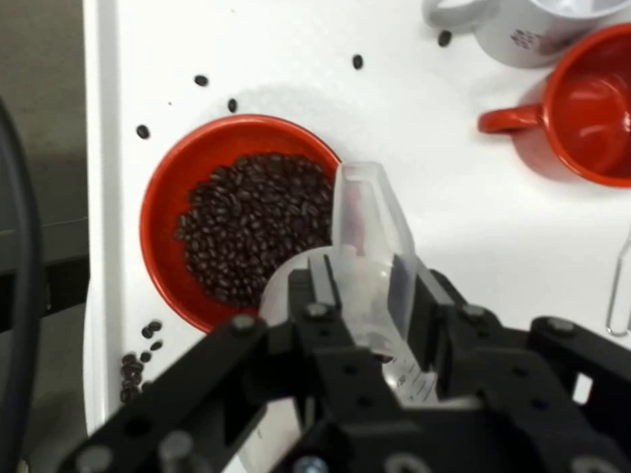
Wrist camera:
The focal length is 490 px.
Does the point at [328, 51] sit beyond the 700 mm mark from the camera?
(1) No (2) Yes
(1) No
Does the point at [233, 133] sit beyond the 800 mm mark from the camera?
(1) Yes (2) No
(2) No
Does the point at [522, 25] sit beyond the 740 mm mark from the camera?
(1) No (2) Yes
(1) No
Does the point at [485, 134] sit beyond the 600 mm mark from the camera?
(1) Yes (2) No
(2) No
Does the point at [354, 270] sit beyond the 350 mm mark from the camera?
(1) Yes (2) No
(2) No
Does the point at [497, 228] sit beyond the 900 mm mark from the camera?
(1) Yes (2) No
(2) No
